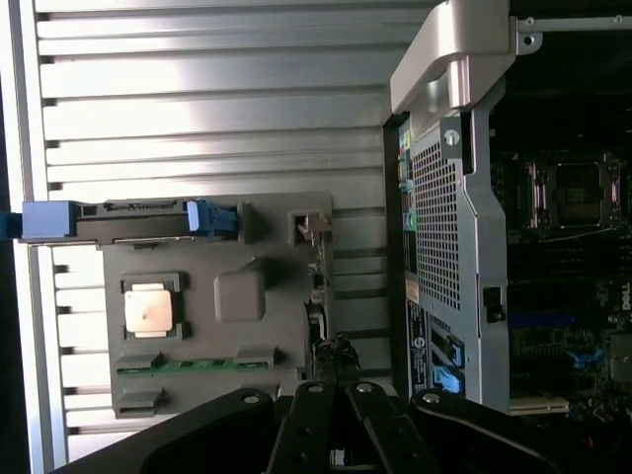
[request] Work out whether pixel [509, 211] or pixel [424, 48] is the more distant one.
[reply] pixel [509, 211]
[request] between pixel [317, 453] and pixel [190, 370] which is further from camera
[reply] pixel [190, 370]
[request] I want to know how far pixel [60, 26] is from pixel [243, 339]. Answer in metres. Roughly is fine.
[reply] 0.35 m
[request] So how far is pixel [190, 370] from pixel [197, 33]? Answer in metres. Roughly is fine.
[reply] 0.31 m
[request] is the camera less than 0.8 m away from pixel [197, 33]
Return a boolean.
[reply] true
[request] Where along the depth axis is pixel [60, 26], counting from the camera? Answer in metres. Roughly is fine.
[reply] 0.37 m
